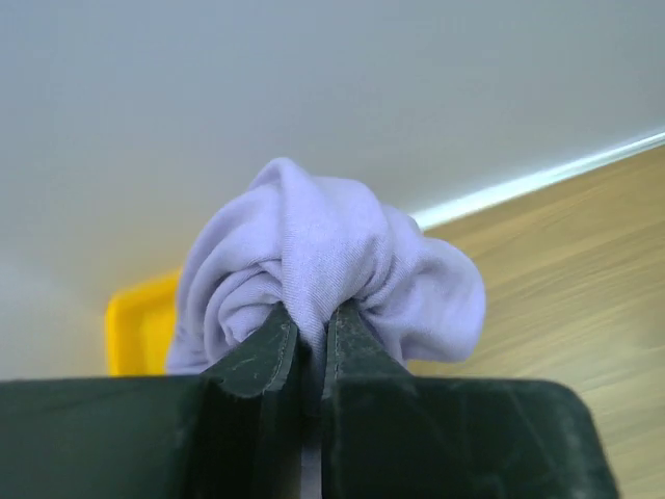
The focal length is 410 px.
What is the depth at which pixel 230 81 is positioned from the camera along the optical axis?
1.015 ft

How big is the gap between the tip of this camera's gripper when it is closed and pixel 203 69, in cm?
22.7

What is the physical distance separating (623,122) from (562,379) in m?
0.336

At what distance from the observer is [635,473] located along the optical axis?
1.375 ft

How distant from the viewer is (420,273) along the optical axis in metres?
0.144

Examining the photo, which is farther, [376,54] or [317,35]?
[376,54]

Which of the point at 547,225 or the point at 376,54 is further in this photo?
the point at 547,225

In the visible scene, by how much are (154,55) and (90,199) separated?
0.574 feet

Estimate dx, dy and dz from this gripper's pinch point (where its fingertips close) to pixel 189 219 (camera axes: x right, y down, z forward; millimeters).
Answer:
(-158, -56, 307)

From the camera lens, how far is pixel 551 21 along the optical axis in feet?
1.111

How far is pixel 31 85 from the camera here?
270 millimetres

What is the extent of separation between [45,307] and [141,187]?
6.15 inches

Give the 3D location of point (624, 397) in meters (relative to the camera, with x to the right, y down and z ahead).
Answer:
(0.322, 0.158, 0.447)

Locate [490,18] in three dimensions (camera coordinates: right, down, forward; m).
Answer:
(0.123, -0.188, 0.319)

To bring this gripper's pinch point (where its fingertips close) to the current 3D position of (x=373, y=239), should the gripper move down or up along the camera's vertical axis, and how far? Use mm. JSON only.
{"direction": "up", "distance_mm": 21}

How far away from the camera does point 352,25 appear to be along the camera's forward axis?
29.4 cm

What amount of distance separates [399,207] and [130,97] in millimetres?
358

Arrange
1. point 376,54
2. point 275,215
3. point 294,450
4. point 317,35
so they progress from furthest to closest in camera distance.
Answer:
point 376,54 > point 317,35 > point 275,215 > point 294,450

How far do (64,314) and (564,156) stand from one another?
25.44 inches

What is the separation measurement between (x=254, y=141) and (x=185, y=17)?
12.9 cm

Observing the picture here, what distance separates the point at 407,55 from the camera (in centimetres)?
33.2

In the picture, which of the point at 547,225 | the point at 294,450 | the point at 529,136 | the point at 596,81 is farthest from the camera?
the point at 547,225

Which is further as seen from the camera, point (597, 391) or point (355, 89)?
point (597, 391)

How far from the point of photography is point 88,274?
47.8 centimetres

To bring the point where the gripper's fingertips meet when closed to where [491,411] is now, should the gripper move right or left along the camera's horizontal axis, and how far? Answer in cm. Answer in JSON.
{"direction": "right", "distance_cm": 1.8}

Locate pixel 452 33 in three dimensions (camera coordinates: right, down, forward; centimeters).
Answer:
(9.4, -17.8, 32.4)

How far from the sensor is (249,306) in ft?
0.442
